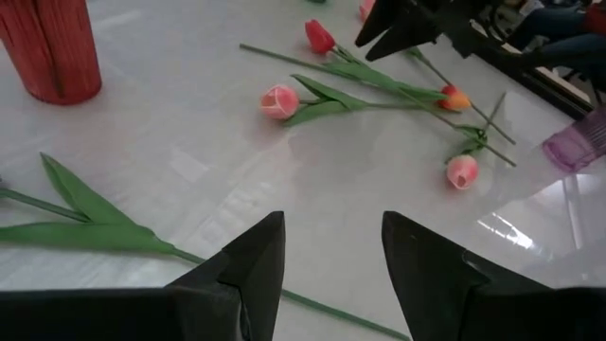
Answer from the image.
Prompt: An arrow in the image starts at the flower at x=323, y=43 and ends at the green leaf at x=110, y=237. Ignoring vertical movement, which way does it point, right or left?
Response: Left

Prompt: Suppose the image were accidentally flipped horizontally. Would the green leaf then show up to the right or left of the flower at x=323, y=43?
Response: Right

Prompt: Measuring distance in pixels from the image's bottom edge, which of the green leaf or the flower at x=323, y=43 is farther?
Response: The flower

